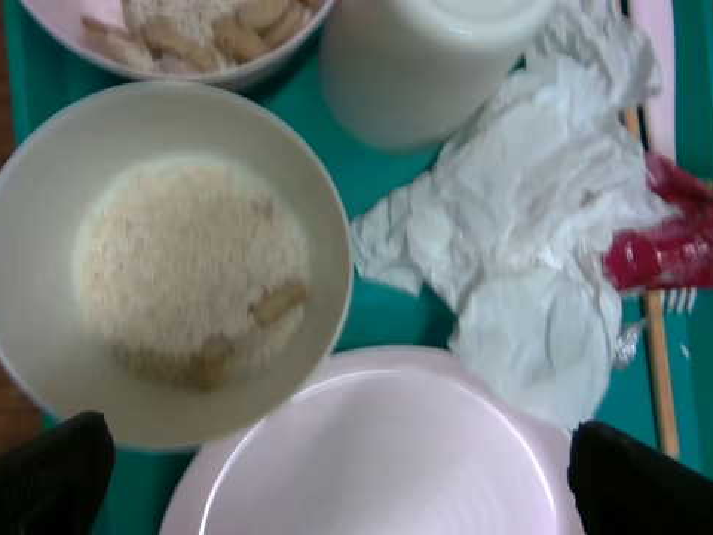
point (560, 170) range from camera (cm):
18.5
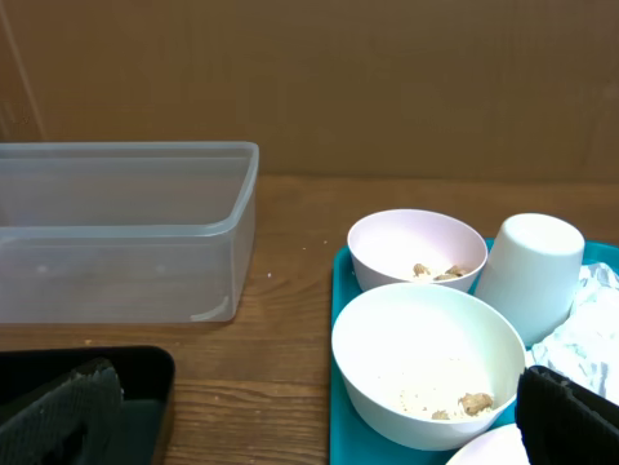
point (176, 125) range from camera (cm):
60.1
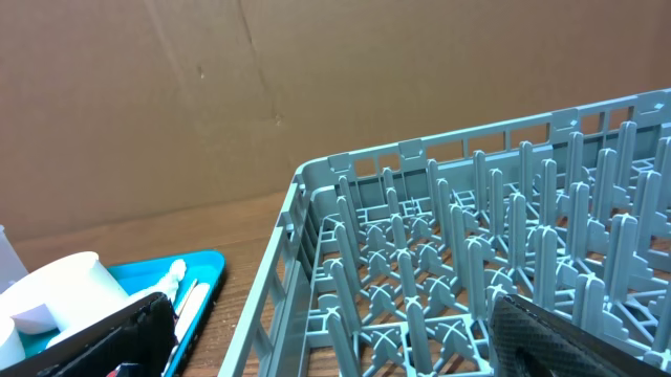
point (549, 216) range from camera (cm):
35.5
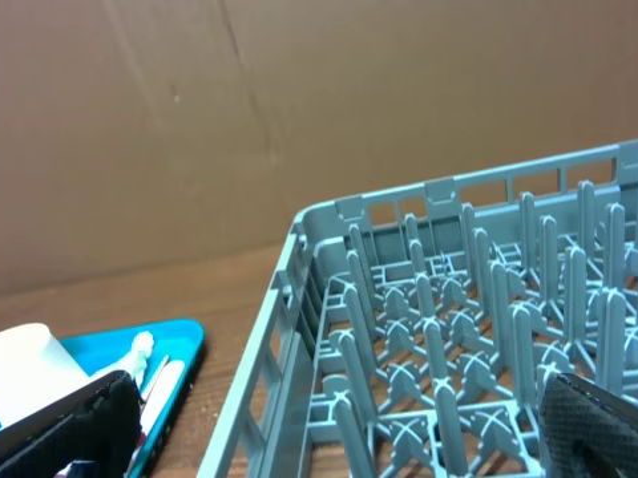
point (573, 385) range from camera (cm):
8.2
